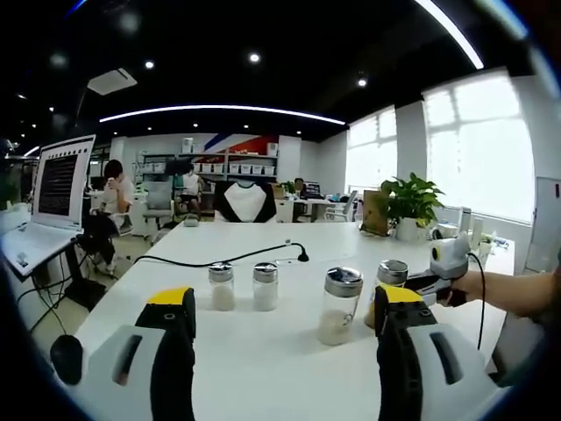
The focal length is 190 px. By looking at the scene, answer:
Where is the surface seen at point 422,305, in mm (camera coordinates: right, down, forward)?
(73, 53, 68)

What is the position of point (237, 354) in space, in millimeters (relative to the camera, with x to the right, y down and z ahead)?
(-69, 208, 194)

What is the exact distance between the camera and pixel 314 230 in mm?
1025

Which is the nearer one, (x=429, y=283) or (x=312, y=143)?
(x=429, y=283)

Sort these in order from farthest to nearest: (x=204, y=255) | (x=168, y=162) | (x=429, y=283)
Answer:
(x=168, y=162), (x=204, y=255), (x=429, y=283)

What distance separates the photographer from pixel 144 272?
35.7cm

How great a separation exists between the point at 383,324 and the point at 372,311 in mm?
240

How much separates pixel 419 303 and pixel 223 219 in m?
1.213

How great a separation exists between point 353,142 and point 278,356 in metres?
4.506

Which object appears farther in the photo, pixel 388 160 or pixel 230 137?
pixel 230 137

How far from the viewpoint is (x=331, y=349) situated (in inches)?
8.38

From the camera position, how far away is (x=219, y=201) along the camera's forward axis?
3.921 ft

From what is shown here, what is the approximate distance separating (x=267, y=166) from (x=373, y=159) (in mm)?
2896

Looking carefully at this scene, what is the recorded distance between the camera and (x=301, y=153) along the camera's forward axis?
17.459ft

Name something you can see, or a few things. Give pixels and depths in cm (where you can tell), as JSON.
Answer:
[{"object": "potted plant", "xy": [410, 203], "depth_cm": 75.9}, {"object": "black cable", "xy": [200, 265]}]

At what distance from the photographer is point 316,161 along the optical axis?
17.918 ft

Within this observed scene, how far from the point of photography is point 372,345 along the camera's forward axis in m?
0.210

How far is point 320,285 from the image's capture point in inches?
16.52
